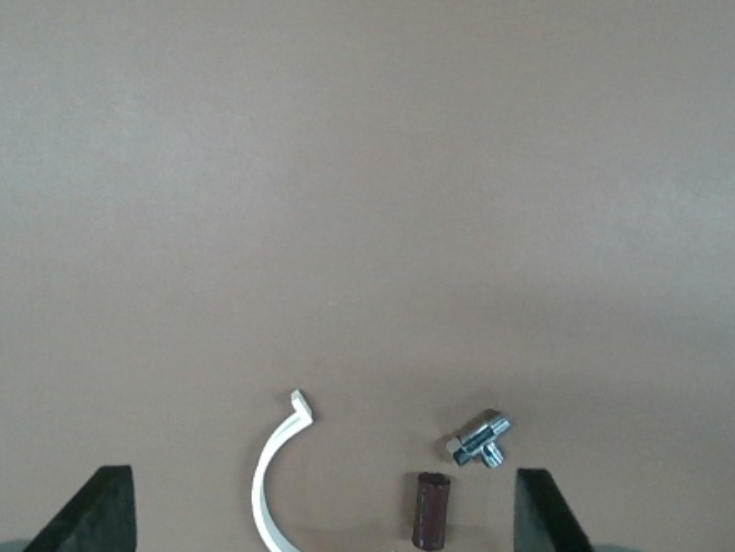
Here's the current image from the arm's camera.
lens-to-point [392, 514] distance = 59 cm
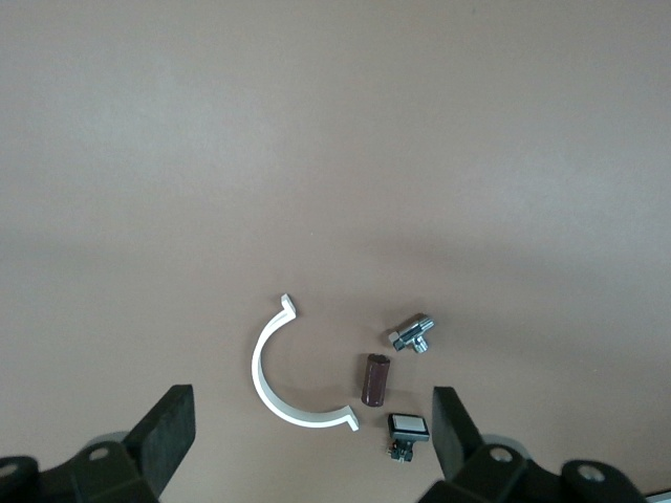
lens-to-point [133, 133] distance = 47 cm
